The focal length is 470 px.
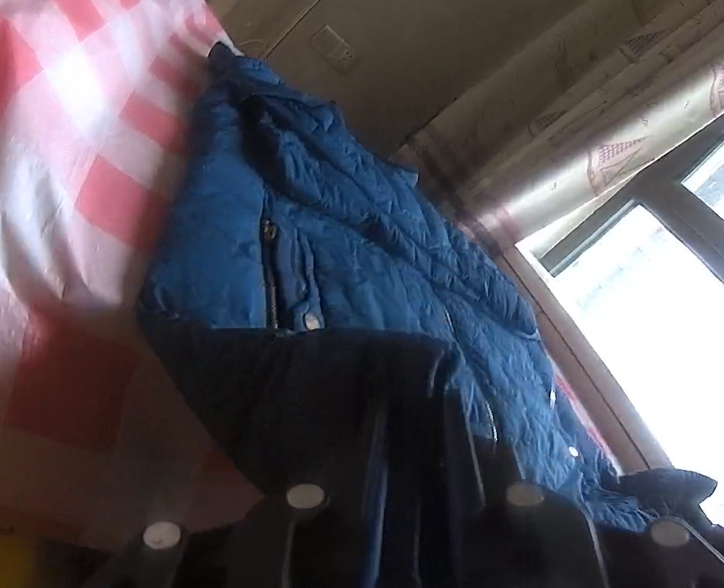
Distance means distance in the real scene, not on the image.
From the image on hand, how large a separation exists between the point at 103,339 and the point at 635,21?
1.611 metres

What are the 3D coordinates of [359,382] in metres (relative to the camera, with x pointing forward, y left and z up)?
(0.130, 0.001, -0.025)

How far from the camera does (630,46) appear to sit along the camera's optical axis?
103.2cm

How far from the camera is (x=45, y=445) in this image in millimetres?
156

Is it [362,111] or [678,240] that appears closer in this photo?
[678,240]

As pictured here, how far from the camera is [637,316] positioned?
116.4cm

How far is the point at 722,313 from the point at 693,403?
0.257m

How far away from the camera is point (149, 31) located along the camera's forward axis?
34.8cm

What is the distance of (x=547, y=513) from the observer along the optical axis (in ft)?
0.234

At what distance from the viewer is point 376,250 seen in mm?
383

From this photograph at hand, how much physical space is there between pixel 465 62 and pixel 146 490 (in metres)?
1.584

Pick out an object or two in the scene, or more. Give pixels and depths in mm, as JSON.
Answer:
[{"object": "curtain", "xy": [683, 94], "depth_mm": 783}]

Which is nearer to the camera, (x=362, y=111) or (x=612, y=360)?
(x=612, y=360)

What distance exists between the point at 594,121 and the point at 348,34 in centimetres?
80.8

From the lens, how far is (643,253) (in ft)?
4.017

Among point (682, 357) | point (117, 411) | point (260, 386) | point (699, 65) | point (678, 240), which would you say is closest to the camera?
point (260, 386)

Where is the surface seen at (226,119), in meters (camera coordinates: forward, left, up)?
(0.330, 0.105, 0.131)

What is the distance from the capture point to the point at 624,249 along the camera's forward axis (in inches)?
50.42
